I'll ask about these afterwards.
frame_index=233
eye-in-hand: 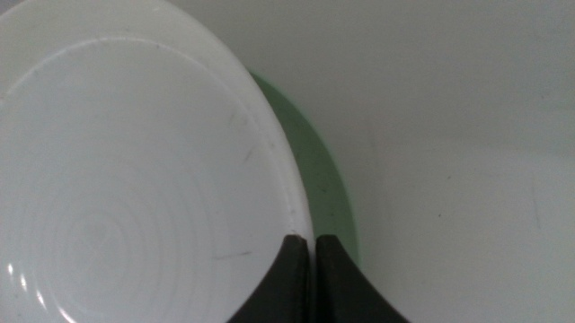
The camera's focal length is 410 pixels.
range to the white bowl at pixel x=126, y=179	15 cm
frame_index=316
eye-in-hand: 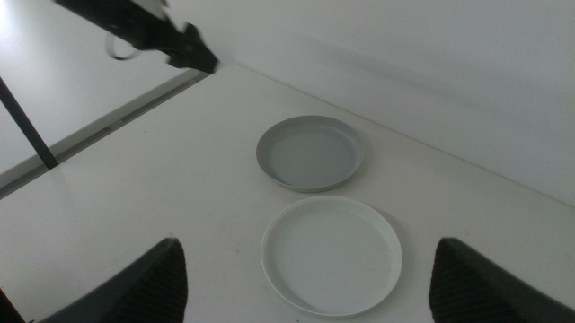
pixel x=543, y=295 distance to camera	8 cm
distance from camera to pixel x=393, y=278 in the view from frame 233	16 cm
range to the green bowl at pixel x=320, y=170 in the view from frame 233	18 cm
